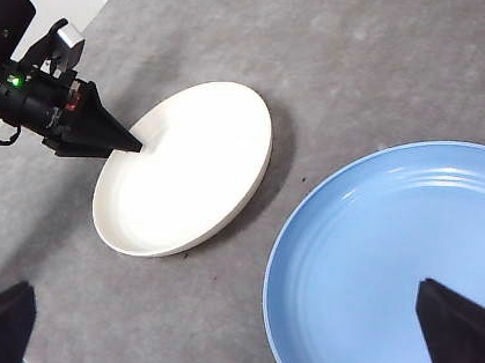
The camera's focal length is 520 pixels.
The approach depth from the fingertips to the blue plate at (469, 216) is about 20.3 centimeters.
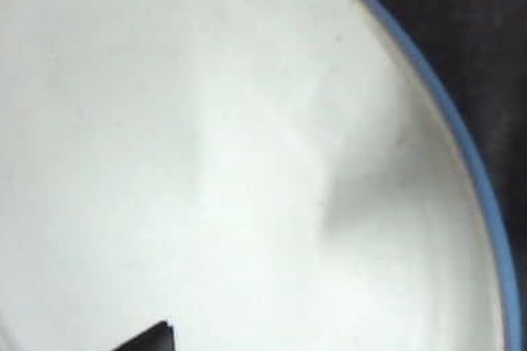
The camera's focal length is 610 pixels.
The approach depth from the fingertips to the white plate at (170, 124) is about 7.0 centimeters.
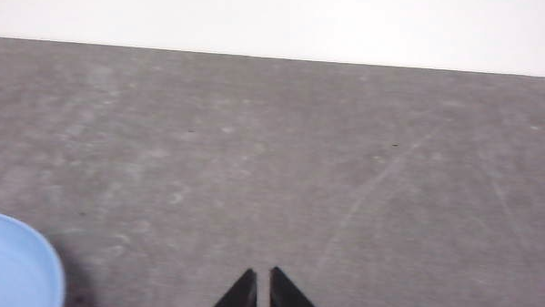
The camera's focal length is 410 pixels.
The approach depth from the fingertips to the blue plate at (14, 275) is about 12.1 centimeters.
